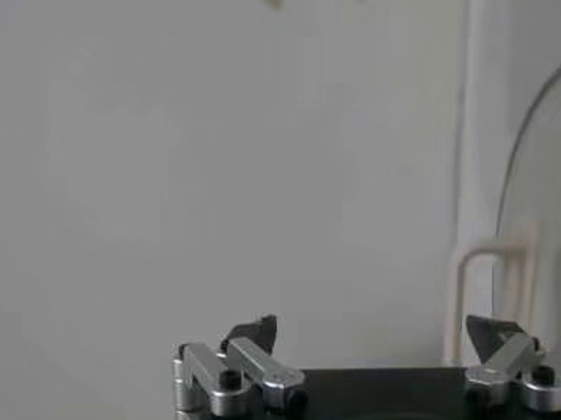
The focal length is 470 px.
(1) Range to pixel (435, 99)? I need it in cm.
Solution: 57.9cm
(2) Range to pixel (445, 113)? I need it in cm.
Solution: 57.9cm
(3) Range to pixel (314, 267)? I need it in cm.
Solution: 64.1cm
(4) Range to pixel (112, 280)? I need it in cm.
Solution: 69.7cm
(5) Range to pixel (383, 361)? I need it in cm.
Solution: 64.2cm
